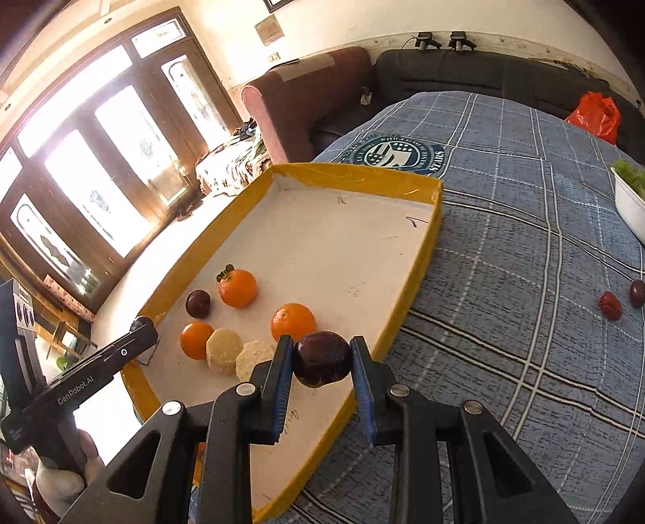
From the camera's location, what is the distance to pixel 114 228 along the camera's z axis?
203.9 centimetres

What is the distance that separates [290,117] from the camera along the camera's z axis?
1090mm

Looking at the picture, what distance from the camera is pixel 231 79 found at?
2120 millimetres

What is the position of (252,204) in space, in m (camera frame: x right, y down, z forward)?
(-0.086, -0.096, 0.304)

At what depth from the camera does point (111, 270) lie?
2130 millimetres

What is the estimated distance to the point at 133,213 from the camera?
216.8 cm

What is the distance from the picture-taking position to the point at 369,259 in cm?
21.8

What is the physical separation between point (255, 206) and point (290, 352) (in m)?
0.249

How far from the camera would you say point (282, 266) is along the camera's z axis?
0.244 meters

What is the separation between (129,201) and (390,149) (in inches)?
114.35

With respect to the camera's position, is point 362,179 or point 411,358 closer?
point 411,358

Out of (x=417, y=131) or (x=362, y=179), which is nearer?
(x=362, y=179)

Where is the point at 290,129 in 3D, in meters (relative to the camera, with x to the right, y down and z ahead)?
(-0.150, -0.785, 1.137)

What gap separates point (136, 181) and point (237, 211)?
2.787 m

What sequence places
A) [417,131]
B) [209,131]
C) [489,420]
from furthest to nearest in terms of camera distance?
1. [209,131]
2. [417,131]
3. [489,420]

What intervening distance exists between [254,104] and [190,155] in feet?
6.390

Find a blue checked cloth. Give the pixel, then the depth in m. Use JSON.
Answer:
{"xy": [524, 241], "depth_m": 0.170}

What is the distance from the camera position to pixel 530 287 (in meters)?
0.147
